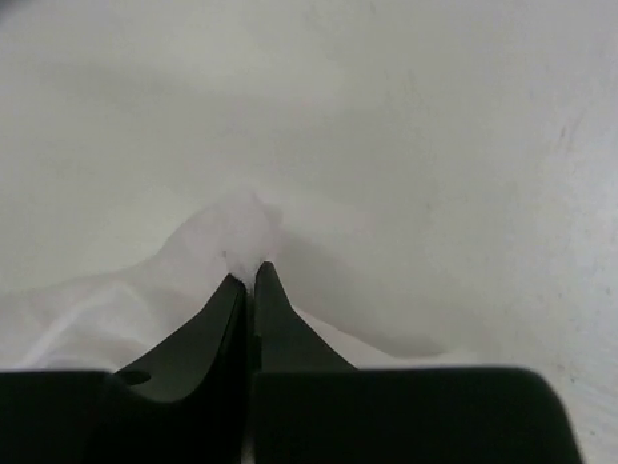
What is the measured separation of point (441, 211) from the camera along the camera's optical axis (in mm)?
314

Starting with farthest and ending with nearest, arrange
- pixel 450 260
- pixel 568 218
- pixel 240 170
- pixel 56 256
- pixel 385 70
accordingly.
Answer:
pixel 56 256, pixel 240 170, pixel 385 70, pixel 450 260, pixel 568 218

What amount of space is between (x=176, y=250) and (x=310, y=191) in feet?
0.370

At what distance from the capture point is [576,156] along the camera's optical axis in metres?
0.289

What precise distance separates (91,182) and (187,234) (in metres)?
0.116

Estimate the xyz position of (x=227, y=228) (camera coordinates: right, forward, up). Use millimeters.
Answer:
(-59, 371, 2)

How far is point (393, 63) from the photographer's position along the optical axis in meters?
0.335

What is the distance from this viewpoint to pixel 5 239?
0.469 meters

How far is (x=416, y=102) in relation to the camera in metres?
0.327

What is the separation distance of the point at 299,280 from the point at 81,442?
0.316 m

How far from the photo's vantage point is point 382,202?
0.329m

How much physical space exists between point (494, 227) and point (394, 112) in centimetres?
9.3

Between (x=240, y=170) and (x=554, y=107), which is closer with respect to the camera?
(x=554, y=107)

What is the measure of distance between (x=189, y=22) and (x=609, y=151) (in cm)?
30.9

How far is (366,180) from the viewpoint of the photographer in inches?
13.18

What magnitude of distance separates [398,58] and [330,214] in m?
0.109

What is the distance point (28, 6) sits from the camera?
1.567 ft

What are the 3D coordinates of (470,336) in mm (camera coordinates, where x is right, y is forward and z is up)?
(90, 301, -58)

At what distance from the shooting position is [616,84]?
0.285 metres

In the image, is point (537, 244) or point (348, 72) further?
point (348, 72)

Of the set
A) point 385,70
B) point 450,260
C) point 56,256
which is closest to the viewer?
point 450,260

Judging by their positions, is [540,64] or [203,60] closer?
[540,64]

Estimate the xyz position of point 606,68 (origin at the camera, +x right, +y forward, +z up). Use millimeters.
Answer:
(160, 287, 88)
